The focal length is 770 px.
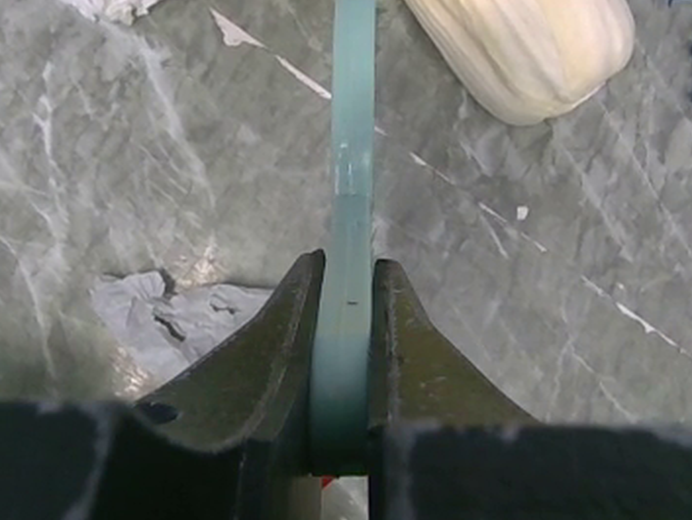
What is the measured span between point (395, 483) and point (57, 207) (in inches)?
13.50

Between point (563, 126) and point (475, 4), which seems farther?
point (563, 126)

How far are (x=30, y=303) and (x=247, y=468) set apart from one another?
32.9 cm

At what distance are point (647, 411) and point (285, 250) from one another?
0.632 ft

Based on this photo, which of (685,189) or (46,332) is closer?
(46,332)

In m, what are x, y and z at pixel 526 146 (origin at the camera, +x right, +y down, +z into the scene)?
(0.088, -0.056, 0.367)

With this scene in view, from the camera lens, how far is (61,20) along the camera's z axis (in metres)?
0.349

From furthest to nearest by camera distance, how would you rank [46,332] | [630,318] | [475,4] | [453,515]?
[630,318] → [46,332] → [475,4] → [453,515]

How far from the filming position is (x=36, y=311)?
35.0 centimetres

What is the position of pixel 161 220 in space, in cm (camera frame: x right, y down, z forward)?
(-8.3, -1.8, 35.4)

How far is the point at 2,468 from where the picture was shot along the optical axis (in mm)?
36

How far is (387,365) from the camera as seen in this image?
3.59 inches

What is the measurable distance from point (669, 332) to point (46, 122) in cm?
31.2

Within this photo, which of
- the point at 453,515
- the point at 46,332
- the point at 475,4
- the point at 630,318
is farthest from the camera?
the point at 630,318

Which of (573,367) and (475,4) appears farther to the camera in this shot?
(573,367)

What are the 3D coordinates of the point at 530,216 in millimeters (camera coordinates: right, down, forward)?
(90, -21, 368)

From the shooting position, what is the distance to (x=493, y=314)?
1.204ft

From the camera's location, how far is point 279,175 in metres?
0.358

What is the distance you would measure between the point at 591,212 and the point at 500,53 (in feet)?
0.344

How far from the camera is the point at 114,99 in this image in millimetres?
351

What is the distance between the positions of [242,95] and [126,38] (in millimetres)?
59

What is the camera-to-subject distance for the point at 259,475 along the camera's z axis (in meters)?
0.051

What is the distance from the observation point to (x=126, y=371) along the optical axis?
0.353m
